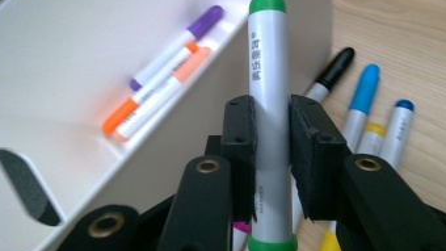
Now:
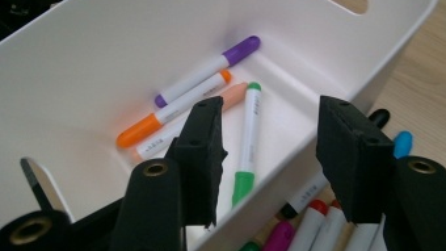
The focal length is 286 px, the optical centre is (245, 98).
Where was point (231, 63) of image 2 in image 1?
[197, 36]
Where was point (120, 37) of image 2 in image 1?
[75, 27]
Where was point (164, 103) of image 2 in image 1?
[139, 85]
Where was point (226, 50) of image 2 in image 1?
[189, 25]
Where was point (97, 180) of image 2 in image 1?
[86, 164]
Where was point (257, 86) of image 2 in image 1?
hidden
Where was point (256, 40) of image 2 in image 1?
[218, 9]
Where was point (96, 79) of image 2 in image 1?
[64, 71]
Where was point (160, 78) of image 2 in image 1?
[130, 62]
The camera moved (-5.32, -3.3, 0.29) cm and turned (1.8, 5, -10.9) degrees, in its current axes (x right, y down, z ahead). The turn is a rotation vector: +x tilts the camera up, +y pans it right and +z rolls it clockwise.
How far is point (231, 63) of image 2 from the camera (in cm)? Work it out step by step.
Match in image 1: (197, 36)
Lens distortion: small
Corrected for the turn = (197, 36) rotated by (-1.8, -5, 10.9) degrees = (183, 34)
Shift in x = 183 − 231 = -48 px
Pixels from centre = 183 − 245 = -62 px
Depth = (focal length × move right − pixels from centre × move ahead) ÷ shift = (286 × (-5.32) − (-62) × 0.29) ÷ (-48) = (-1521.52 − (-17.98)) ÷ (-48) = -1503.54 ÷ (-48) = 31.3 cm
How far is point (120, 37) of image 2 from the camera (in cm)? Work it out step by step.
Match in image 1: (75, 27)
Lens distortion: small
Corrected for the turn = (75, 27) rotated by (-1.8, -5, 10.9) degrees = (58, -2)
Shift in x = 58 − 120 = -62 px
Pixels from centre = 58 − 245 = -187 px
Depth = (focal length × move right − pixels from centre × move ahead) ÷ shift = (286 × (-5.32) − (-187) × 0.29) ÷ (-62) = (-1521.52 − (-54.23)) ÷ (-62) = -1467.29 ÷ (-62) = 23.7 cm
